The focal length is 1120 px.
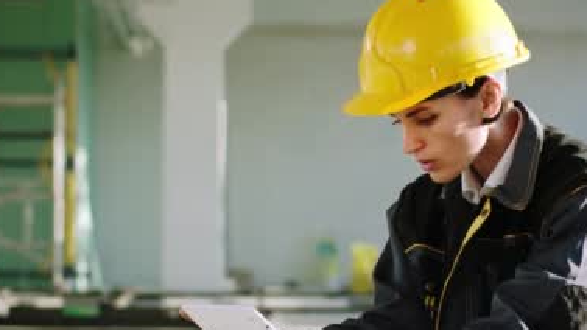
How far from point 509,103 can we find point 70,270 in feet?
39.0

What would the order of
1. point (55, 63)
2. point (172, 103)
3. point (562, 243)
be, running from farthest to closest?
point (55, 63), point (172, 103), point (562, 243)

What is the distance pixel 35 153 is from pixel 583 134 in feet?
27.1

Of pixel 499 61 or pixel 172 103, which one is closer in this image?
pixel 499 61

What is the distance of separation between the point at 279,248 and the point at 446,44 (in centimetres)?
1493

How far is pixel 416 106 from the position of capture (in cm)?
204

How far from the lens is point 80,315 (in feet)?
29.9

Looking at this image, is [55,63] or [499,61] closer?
[499,61]

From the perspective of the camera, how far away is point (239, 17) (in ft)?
39.1

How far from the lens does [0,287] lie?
13274 millimetres

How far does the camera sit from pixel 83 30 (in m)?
15.4

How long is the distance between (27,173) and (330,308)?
613cm

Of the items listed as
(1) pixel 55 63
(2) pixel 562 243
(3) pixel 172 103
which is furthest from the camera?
(1) pixel 55 63

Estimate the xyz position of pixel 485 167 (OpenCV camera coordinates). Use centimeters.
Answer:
(36, 0, 212)

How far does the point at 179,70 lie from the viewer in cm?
1185

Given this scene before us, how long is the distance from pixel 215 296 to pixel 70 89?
4.12 metres

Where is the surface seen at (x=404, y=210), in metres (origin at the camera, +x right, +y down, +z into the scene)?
(0.22, 0.09, 2.28)

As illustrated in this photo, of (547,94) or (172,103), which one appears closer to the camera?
(172,103)

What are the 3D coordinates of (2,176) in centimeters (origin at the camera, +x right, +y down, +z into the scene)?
(-390, 16, 1499)

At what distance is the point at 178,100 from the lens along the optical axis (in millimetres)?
11799

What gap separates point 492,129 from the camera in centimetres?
208

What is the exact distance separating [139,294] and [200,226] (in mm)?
948

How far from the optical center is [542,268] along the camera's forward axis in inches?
72.4
